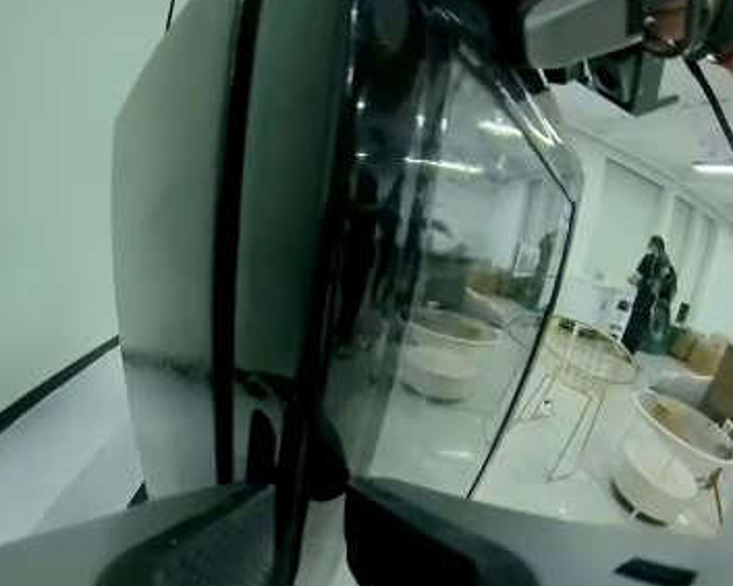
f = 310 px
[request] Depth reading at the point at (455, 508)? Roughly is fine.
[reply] 82 mm
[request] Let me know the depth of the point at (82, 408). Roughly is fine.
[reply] 621 mm
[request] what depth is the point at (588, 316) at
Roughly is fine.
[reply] 3721 mm
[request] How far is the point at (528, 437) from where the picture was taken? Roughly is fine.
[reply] 1807 mm
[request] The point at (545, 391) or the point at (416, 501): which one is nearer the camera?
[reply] the point at (416, 501)
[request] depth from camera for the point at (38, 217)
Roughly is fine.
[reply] 490 mm
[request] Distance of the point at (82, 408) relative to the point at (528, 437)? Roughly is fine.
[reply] 2255 mm
